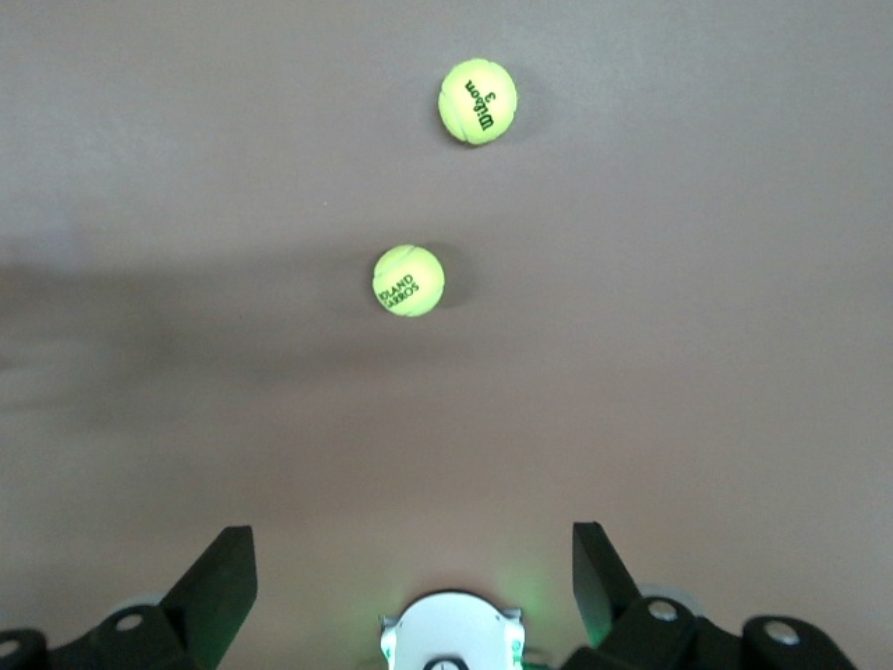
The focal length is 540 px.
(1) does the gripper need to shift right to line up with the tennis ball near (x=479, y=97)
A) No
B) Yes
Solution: B
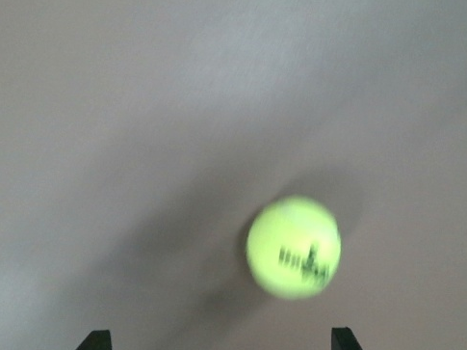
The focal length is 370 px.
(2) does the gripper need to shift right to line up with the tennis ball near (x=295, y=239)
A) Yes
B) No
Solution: A
